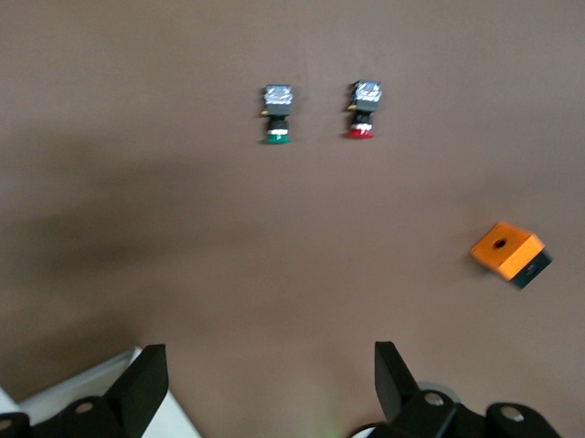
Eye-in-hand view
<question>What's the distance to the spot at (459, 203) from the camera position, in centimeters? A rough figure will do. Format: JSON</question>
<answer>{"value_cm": 59}</answer>
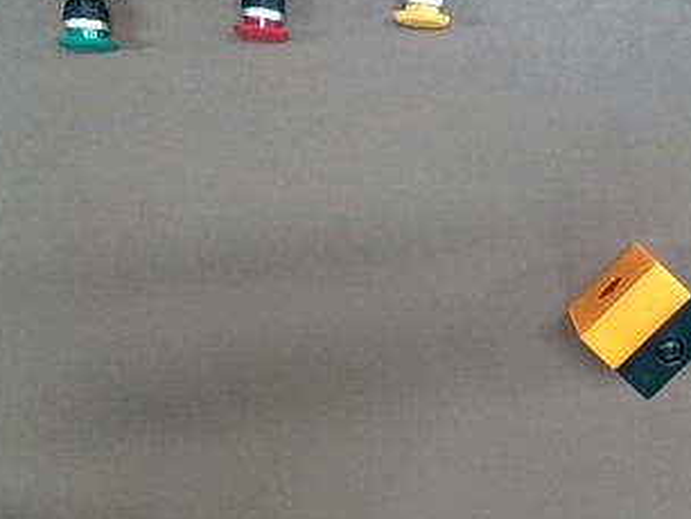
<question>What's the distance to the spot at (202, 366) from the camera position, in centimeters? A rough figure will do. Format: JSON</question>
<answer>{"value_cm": 68}</answer>
